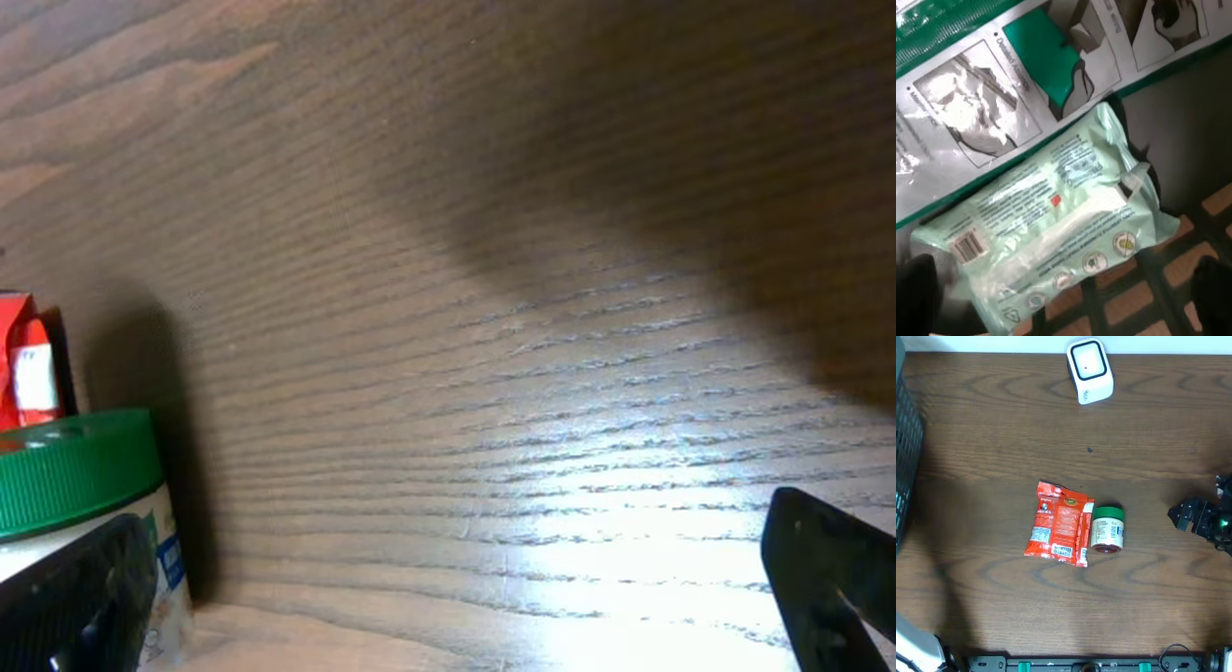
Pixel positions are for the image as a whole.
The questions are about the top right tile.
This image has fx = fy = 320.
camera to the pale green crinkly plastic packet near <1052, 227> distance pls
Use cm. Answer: 16.6 cm
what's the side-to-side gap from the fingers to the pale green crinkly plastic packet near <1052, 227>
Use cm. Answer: 0.5 cm to the left
